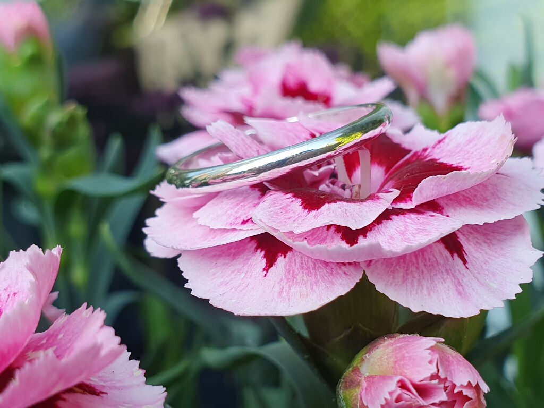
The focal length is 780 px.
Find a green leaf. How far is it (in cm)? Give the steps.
Pixel: (112, 184)
Endpoints: (65, 187), (161, 178)
Size in the image = sqrt((161 - 65)^2 + (187 - 178)^2) = 96 px
Physical size: about 1.4 cm
Distance from the camera = focal length * physical size / size in the image = 780 * 1.4 / 96 = 11.4 cm
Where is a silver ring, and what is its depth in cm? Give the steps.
Pixel: (281, 155)
Endpoints: (171, 183), (391, 116)
Size in the image = sqrt((391 - 171)^2 + (183 - 116)^2) = 230 px
Physical size: about 1.9 cm
Distance from the camera = focal length * physical size / size in the image = 780 * 1.9 / 230 = 6.4 cm
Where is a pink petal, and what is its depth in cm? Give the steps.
Pixel: (372, 236)
Endpoints: (266, 230), (460, 225)
Size in the image = sqrt((460 - 266)^2 + (230 - 225)^2) = 194 px
Physical size: about 1.5 cm
Distance from the camera = focal length * physical size / size in the image = 780 * 1.5 / 194 = 6.0 cm
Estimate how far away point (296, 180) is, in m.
0.07
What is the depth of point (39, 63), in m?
0.12
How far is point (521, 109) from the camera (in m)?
0.10
